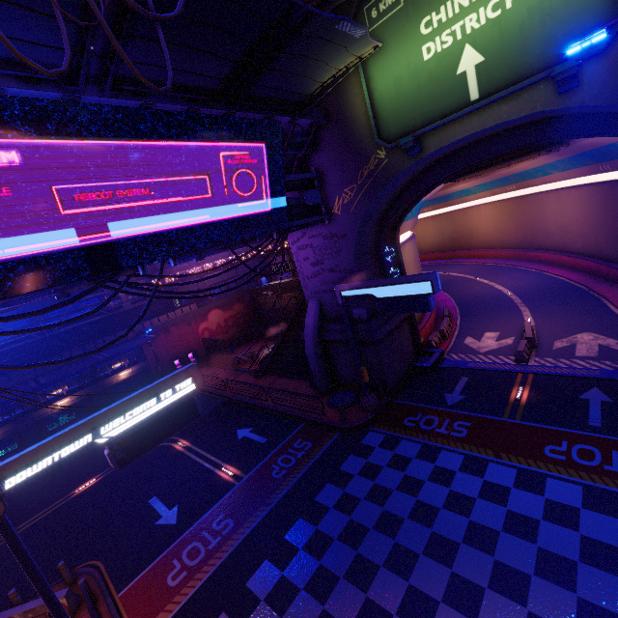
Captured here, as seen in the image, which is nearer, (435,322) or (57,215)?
(57,215)

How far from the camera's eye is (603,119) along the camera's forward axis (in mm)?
11250

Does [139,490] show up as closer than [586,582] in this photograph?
No

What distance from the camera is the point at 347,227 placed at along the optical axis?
55.2 feet

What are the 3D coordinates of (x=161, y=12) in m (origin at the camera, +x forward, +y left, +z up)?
(6.95, 3.31, 6.68)

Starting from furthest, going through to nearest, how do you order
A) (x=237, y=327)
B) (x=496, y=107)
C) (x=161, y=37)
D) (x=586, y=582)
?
1. (x=237, y=327)
2. (x=496, y=107)
3. (x=586, y=582)
4. (x=161, y=37)

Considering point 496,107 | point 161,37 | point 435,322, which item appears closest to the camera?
point 161,37

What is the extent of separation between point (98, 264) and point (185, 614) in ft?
37.3

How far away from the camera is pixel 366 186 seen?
15289 millimetres

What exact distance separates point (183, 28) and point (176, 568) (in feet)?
56.5

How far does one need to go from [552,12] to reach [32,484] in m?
34.6

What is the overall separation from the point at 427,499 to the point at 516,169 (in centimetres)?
3419

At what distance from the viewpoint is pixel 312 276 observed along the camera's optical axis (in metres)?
19.8

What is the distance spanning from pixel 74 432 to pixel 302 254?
48.1 feet

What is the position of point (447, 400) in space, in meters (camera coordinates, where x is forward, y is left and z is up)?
(16.52, -7.41, -4.88)

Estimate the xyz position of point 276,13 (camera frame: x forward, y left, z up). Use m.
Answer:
(7.95, 0.83, 7.61)

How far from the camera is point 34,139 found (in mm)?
7340

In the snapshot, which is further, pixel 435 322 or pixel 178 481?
pixel 435 322

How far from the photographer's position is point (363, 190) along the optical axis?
1546 cm

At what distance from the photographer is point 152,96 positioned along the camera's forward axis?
30.3ft

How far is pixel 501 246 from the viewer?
4188 centimetres

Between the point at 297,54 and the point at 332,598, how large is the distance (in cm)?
1696

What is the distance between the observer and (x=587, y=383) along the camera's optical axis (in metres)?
14.7
